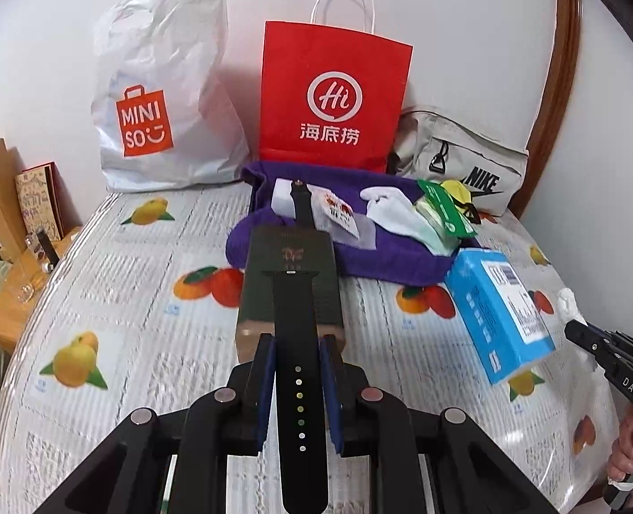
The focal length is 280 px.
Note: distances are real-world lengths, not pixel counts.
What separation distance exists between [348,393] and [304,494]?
1.91 inches

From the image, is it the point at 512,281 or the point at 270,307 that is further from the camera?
the point at 512,281

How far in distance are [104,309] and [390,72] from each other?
1.647 ft

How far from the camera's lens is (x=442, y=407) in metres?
0.212

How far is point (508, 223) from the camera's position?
21.25 inches

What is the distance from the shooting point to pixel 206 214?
363 mm

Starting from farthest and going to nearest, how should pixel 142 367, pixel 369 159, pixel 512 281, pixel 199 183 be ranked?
pixel 369 159, pixel 199 183, pixel 512 281, pixel 142 367

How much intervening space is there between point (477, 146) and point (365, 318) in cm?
42.6

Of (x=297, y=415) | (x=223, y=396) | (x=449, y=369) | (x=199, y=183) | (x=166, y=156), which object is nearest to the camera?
(x=223, y=396)

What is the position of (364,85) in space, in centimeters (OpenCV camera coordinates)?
(7.8, -26.8, 36.4)

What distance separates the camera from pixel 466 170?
456 millimetres

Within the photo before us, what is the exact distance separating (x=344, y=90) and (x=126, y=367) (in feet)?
1.489

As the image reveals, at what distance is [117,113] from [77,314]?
278 mm

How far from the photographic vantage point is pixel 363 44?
0.318 metres

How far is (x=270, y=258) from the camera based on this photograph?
0.757ft

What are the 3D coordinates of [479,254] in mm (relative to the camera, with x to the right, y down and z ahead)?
(201, -5, 296)

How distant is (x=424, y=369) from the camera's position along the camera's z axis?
24.3cm

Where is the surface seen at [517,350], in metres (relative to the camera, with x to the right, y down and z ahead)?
(0.200, 0.087, 0.206)

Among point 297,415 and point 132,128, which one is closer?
point 297,415

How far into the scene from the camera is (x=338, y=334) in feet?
0.620

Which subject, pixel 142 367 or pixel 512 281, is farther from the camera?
pixel 512 281

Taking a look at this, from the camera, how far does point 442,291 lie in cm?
32.6

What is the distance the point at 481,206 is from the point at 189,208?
1.827 ft
